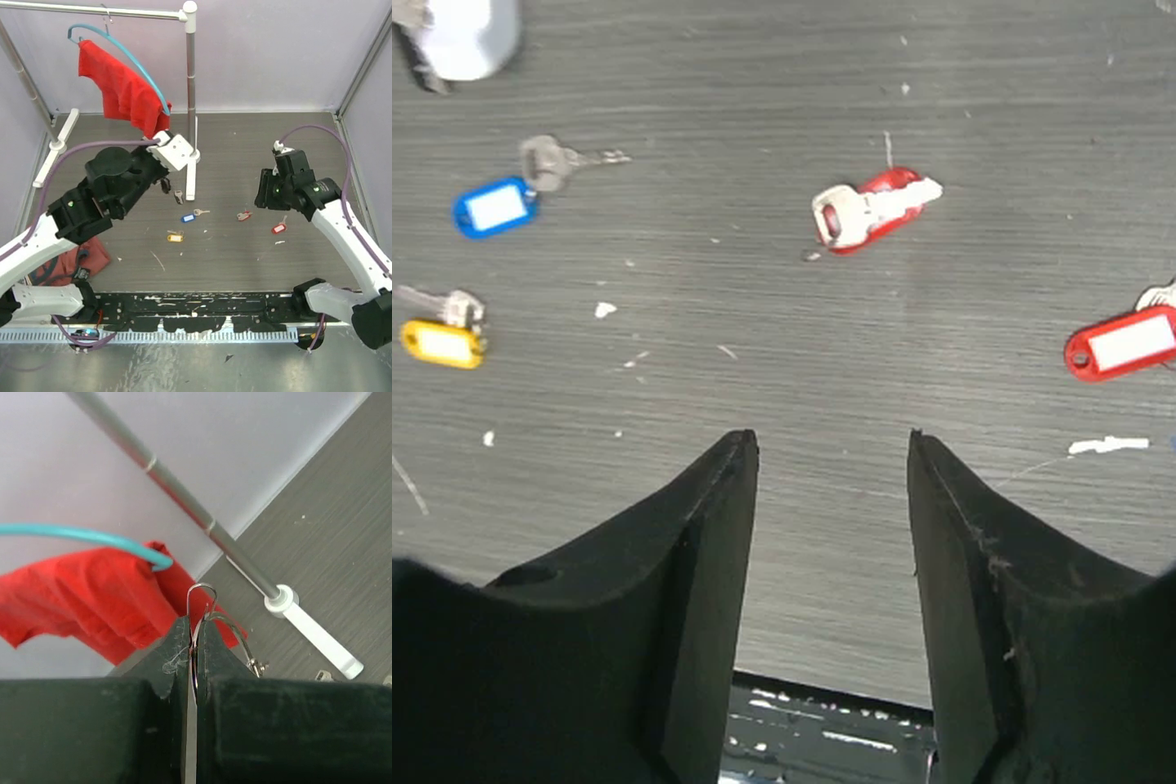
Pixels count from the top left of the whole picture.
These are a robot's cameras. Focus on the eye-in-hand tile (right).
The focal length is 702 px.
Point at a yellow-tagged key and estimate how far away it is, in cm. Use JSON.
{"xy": [444, 343], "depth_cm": 35.1}
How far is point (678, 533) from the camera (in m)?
0.090
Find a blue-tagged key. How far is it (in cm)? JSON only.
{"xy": [494, 209], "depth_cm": 32.7}
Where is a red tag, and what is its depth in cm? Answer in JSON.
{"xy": [898, 180], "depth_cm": 28.0}
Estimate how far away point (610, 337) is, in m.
0.333
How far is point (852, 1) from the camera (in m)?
0.268
